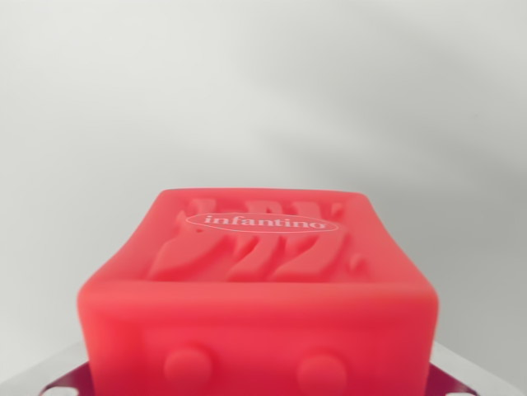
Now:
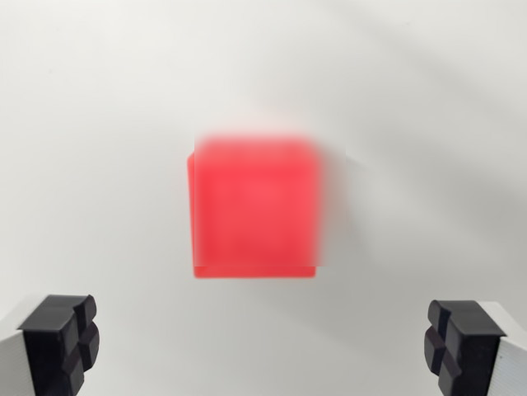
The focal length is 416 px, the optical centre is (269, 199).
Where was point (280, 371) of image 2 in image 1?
out of view
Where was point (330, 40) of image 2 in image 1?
[406, 132]
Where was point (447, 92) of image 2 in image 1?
[511, 173]
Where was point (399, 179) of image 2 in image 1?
[467, 247]
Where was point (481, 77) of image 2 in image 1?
out of view
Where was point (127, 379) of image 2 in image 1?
out of view
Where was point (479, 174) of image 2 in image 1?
out of view
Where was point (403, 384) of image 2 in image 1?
out of view
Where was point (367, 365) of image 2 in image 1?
out of view
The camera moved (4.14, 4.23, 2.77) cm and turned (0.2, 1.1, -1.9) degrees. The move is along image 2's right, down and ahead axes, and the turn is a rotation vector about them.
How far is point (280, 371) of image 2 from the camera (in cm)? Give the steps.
Match in image 1: out of view, so can't triangulate
Depth by eye: about 24.9 cm
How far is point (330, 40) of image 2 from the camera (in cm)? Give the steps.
Match in image 1: (406, 132)
Lens distortion: small
Without the rotation = (406, 132) rotated by (-0.2, -1.1, 1.9) degrees = (399, 138)
Shift in y = 138 - 40 = 98 px
Pixels from centre = 138 - 199 = -61 px
Depth = (focal length * move down - pixels from centre * move ahead) / shift = (416 * 4.23 - (-61) * 2.77) / 98 = (1759.68 - (-168.97)) / 98 = 1928.65 / 98 = 19.7 cm
